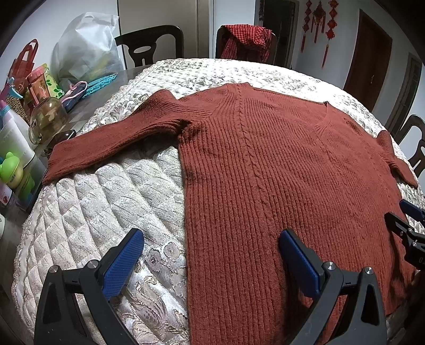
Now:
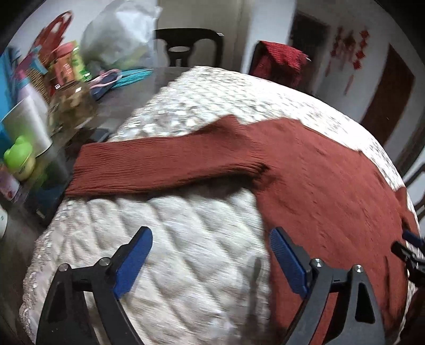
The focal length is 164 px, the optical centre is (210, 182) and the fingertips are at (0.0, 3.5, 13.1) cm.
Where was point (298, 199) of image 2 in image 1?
[225, 145]
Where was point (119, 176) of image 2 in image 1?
[76, 158]
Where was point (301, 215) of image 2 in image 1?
[227, 158]
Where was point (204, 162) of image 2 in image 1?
[134, 131]
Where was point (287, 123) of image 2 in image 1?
[231, 87]
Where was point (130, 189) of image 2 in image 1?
[82, 164]
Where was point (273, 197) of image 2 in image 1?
[195, 147]
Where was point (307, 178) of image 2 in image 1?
[243, 127]
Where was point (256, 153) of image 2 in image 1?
[181, 114]
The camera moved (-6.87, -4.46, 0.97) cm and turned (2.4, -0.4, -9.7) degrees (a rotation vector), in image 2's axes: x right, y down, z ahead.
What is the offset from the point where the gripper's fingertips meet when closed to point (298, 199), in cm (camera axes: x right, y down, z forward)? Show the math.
In image 1: (225, 145)
Lens distortion: too large to triangulate
Estimated depth ~ 15.0 cm
Right of the camera ~ 9.0 cm
Down from the camera ~ 1.8 cm
Offset = (right, down, depth) - fingertips = (9.0, 1.8, 15.0) - (0.0, 3.5, 13.1) = (9.0, -1.7, 1.9) cm
If I closed now, would that point be between the fingertips? no
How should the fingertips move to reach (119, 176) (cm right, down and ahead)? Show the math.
In image 1: (76, 158)
Lens distortion: too large to triangulate
Estimated depth ~ 14.5 cm
Right of the camera ~ -9.0 cm
Down from the camera ~ -0.6 cm
Offset = (right, down, depth) - fingertips = (-9.0, -0.6, 14.5) - (0.0, 3.5, 13.1) = (-9.0, -4.1, 1.4) cm
If I closed now, would that point be between the fingertips? no
